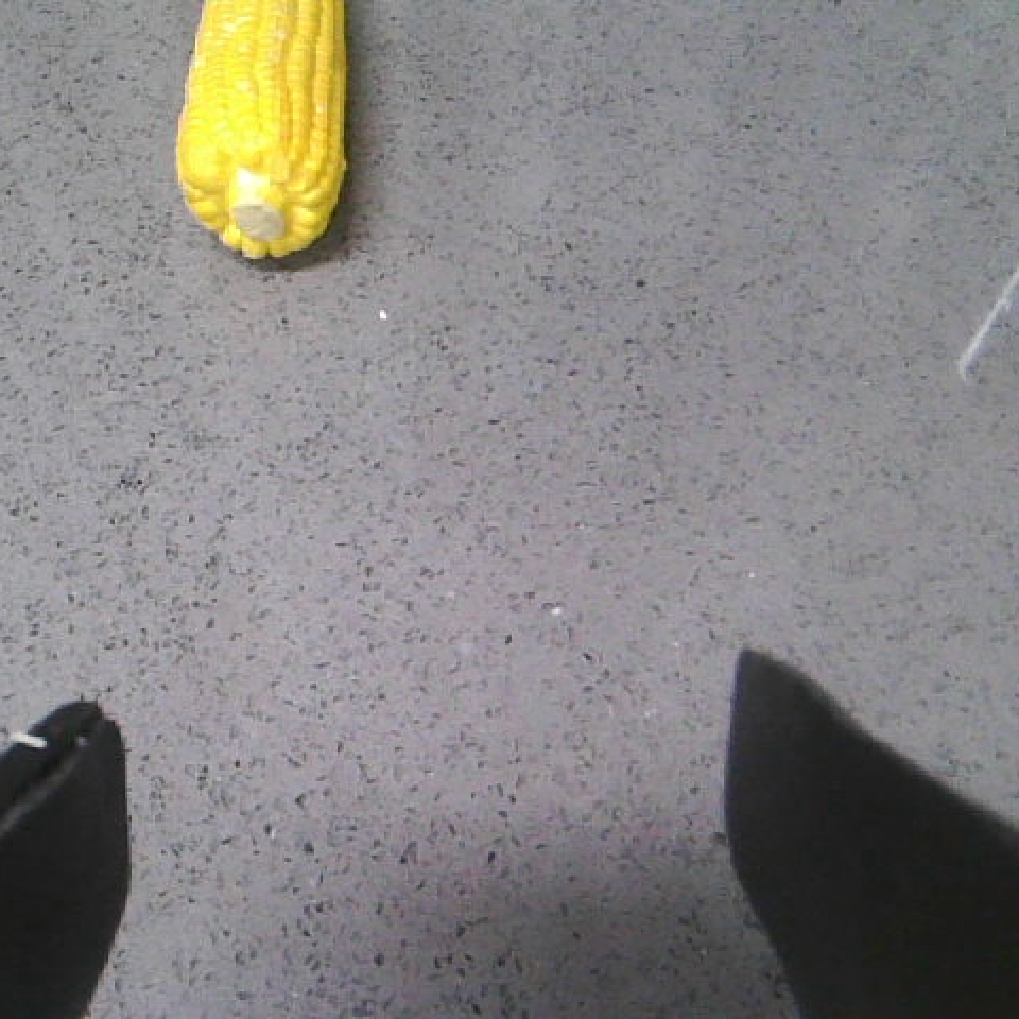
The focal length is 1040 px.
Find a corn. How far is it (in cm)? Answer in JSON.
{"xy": [262, 122], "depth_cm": 30.7}
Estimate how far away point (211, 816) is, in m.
0.245
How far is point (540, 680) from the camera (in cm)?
26.3
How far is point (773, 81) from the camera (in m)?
0.389
